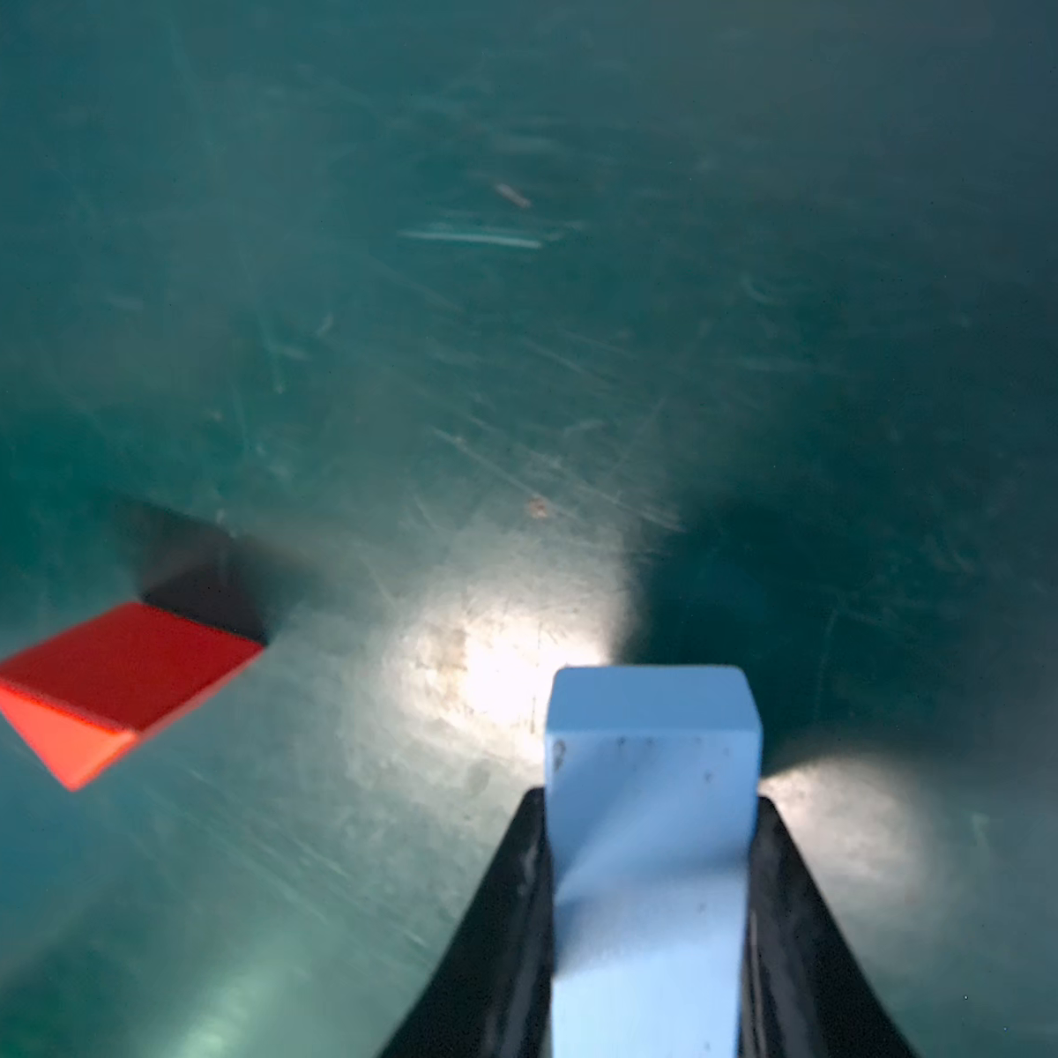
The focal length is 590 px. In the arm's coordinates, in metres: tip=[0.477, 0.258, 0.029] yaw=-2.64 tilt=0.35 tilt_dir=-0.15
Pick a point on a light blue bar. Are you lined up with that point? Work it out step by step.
Light blue bar: pixel (650, 732)
Going straight down, the gripper lands at: (648, 859)
Gap right in the image ≈ 0.002 m
Gap up in the image ≈ 0.027 m
Image right, in the arm's axes = (cos(yaw), sin(yaw)) = (cos(-2.64), sin(-2.64)) = (-0.877, -0.481)
Image up, in the arm's axes = (-sin(yaw), cos(yaw)) = (0.481, -0.877)
Move = gap right · image right + gap up · image up = 0.002 · (-0.877, -0.481) + 0.027 · (0.481, -0.877) = (0.011, -0.025) m
New position = tip + move = (0.477, 0.258) + (0.011, -0.025) = (0.488, 0.233) m
Length of the move = √(0.011² + (-0.025)²) = 0.027 m
Lined up (within 0.02 m)? 0.027 ≥ 0.02, so no
